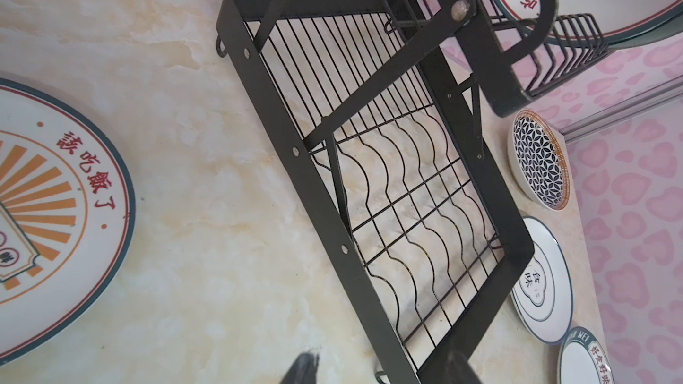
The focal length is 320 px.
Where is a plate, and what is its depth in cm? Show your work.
Position in the image: (36, 197)
Edges: (35, 89), (35, 346)
Size in pixels = 346 − 89 = 257 px
Actual size ≈ 16.4 cm
Distance = focal length × actual size / size in pixels = 320 × 16.4 / 257 = 20.4 cm
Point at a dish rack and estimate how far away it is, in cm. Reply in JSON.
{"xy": [410, 120], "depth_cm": 47.6}
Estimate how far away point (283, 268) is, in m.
0.313
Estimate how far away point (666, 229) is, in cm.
67.7
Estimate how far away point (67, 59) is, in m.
0.256
